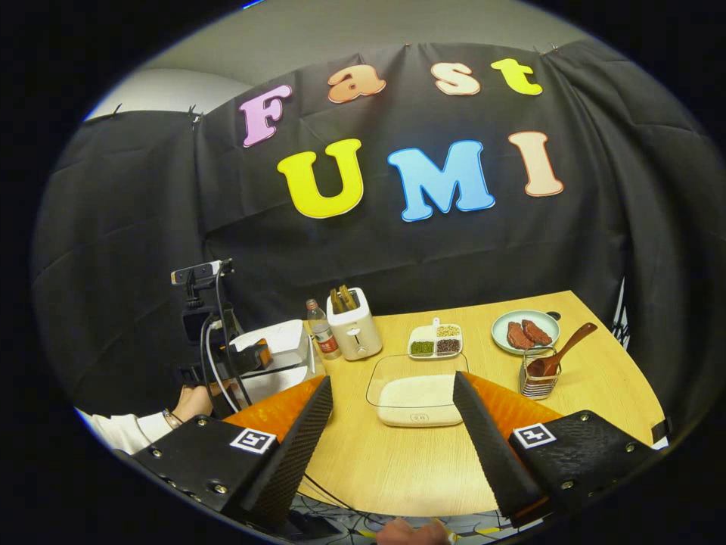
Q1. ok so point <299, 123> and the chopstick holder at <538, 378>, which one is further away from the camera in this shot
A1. Point <299, 123>.

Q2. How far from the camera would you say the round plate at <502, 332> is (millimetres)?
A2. 600 millimetres.

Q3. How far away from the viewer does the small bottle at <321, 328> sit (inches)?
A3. 26.7 inches.

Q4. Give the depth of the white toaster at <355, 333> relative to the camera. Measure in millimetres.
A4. 643 millimetres.

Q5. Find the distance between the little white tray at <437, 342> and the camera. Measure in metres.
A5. 0.656 metres.

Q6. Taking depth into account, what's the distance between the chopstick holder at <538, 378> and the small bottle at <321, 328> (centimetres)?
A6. 57.0 centimetres.

